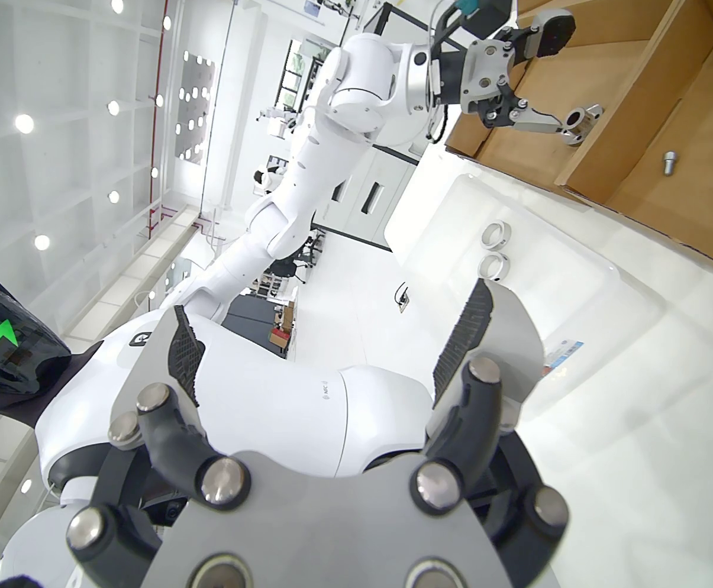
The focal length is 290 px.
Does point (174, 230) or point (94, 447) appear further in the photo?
point (174, 230)

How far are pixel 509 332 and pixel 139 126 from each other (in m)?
7.625

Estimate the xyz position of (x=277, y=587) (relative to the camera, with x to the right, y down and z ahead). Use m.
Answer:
(-0.013, 0.049, 0.045)

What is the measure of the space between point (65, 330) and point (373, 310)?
239.66 inches

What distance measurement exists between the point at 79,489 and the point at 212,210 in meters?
7.619

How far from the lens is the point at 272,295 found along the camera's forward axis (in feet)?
18.715

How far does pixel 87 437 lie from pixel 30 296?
610.4cm

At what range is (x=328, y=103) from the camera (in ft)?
1.232

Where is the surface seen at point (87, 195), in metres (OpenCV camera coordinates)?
(-4.762, -1.736, 4.442)

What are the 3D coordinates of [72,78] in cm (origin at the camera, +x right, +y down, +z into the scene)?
(-427.9, -326.1, 356.8)

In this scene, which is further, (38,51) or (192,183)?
(192,183)

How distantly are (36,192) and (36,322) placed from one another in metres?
5.521

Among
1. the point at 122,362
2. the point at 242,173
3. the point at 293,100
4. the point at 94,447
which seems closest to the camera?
the point at 94,447

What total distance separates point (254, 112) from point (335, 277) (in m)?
4.558

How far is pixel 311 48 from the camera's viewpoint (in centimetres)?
538.8

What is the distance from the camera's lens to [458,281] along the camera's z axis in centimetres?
54.6

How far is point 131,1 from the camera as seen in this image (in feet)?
13.256

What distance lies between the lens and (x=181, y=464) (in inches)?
2.30

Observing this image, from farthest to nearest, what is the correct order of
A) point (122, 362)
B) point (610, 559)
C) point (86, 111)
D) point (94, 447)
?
point (86, 111)
point (122, 362)
point (94, 447)
point (610, 559)

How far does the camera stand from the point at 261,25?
5117mm

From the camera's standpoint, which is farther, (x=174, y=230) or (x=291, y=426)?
(x=174, y=230)

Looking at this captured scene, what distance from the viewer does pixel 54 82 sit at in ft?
10.929

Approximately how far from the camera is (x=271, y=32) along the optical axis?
17.042ft
